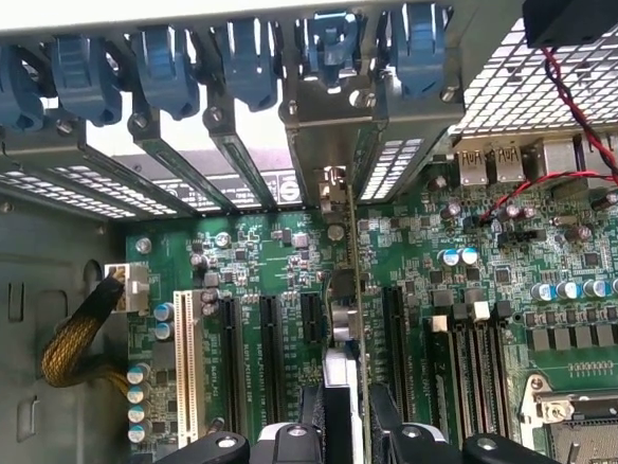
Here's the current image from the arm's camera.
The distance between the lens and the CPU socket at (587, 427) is 0.198 metres.
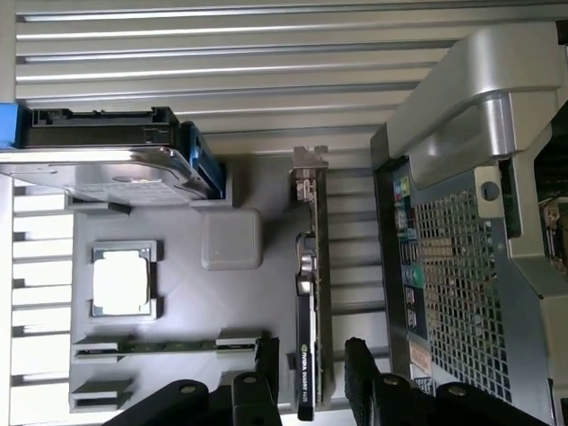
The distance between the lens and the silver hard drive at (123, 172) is 0.183 metres.
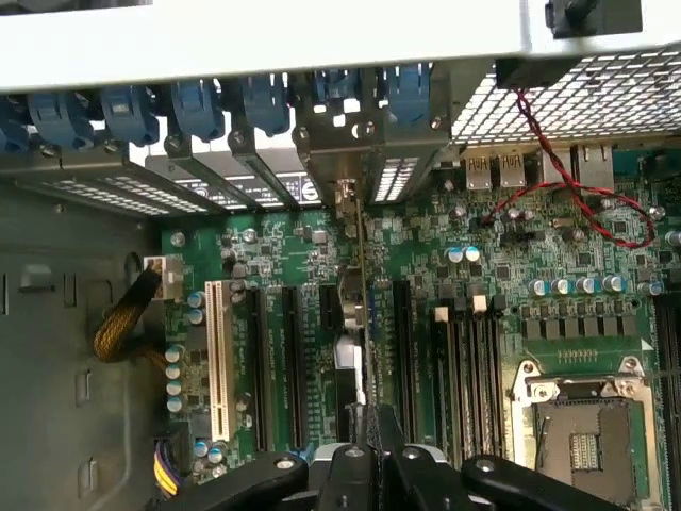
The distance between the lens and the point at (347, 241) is 0.240 metres.
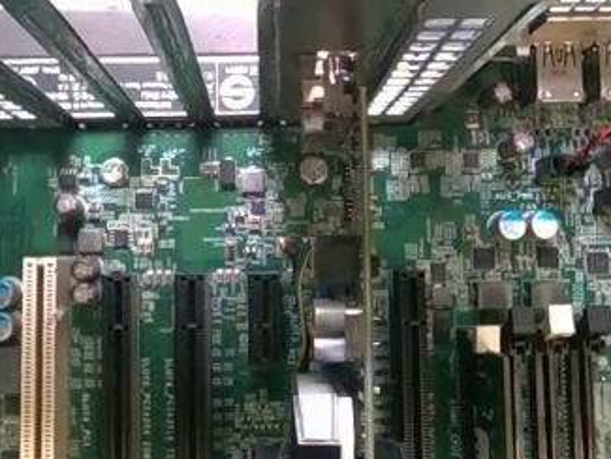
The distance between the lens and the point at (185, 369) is 0.213 metres.
